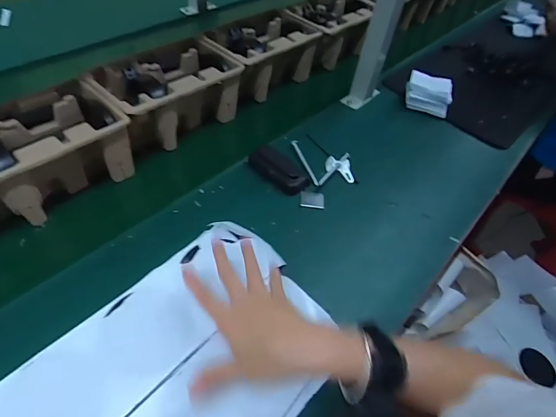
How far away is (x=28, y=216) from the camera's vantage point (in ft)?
1.50

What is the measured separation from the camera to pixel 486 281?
30.34 inches

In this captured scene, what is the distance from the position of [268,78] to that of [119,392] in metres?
0.58

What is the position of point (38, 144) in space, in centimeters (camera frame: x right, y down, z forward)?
(-30.2, -8.1, 43.6)

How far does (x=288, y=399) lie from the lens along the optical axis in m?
0.34

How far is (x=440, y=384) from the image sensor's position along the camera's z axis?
326 mm

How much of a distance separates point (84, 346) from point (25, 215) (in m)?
0.21

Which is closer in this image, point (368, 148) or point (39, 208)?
point (39, 208)

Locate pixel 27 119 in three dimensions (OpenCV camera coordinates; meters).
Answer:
(-0.352, -0.126, 0.487)

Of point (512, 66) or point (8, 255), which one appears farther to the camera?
point (512, 66)

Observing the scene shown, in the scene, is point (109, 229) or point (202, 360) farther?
point (109, 229)

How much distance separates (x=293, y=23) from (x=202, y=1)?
0.37m

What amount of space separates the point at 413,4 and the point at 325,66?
15.83 inches

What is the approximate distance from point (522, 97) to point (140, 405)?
89.6cm

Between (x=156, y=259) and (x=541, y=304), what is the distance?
1.05 metres

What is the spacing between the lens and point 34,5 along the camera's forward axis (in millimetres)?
892

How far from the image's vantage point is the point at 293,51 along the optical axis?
2.303 ft

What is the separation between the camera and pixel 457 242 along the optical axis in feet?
1.72

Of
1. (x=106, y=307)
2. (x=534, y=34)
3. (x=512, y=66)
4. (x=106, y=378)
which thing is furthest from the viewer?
(x=534, y=34)

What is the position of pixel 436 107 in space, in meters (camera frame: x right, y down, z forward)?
(0.344, -0.219, 0.750)

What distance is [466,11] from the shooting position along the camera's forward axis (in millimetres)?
1353

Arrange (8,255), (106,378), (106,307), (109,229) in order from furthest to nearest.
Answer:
(109,229) → (8,255) → (106,307) → (106,378)

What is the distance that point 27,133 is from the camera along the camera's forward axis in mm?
483
